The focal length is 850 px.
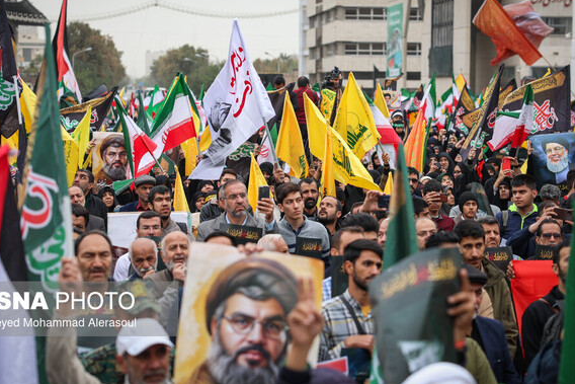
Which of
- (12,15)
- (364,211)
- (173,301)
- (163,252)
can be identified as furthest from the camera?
(12,15)

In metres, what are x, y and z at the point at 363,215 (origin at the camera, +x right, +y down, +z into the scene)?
(0.56, 0.17, 6.26)

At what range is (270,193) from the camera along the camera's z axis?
8.09 m

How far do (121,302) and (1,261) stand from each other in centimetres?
82

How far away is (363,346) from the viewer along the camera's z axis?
4043mm

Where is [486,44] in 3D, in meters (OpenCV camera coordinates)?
(12.72, -9.45, 54.53)

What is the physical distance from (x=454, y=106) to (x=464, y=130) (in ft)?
23.7

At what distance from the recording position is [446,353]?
3003 millimetres

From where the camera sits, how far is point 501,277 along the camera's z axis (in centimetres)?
589

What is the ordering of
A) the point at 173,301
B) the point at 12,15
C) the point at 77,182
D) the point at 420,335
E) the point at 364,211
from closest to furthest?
1. the point at 420,335
2. the point at 173,301
3. the point at 364,211
4. the point at 77,182
5. the point at 12,15

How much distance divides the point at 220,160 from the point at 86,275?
501 centimetres

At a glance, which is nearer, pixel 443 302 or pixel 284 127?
pixel 443 302

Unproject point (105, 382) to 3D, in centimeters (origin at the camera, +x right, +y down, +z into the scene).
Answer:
(-81, 85, 379)

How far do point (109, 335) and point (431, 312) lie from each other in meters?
1.83

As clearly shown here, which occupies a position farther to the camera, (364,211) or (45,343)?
(364,211)

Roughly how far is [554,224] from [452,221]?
169cm

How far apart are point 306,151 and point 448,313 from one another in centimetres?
956

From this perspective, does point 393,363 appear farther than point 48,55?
No

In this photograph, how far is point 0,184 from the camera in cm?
361

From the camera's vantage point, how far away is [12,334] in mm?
3543

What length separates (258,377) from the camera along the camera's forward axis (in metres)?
3.25

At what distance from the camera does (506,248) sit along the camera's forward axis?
652 centimetres

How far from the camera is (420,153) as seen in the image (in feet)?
37.4
